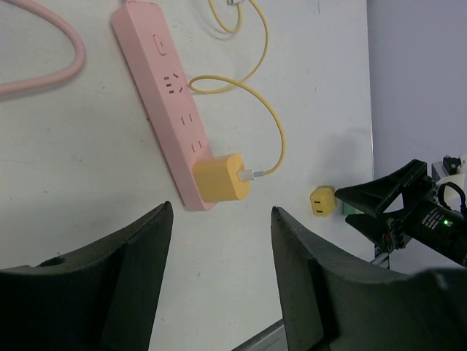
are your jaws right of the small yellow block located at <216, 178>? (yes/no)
Yes
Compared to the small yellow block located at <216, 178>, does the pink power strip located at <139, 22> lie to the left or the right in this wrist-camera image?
left
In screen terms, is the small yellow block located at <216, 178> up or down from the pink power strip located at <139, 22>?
down
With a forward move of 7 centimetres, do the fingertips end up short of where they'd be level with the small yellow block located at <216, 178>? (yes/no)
Yes
